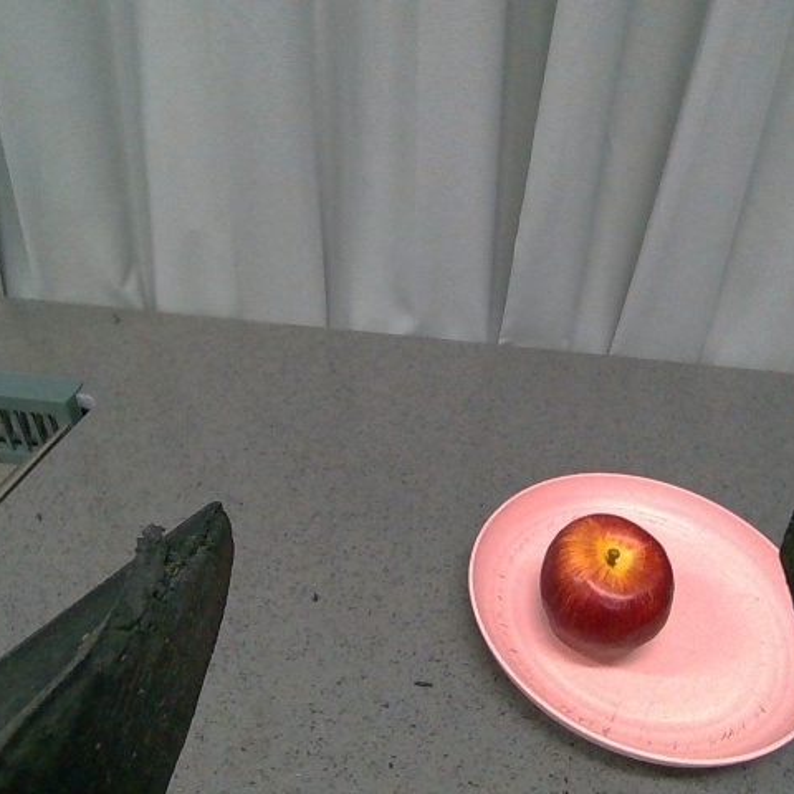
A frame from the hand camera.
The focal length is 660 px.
### Teleop here, how wide is the apple so I can set the jaws? Measure in cm. Roughly is fine. Digits only.
8

### Please report the distance between the lens and the apple. Measure in cm. Roughly is fine. Digits only.
38

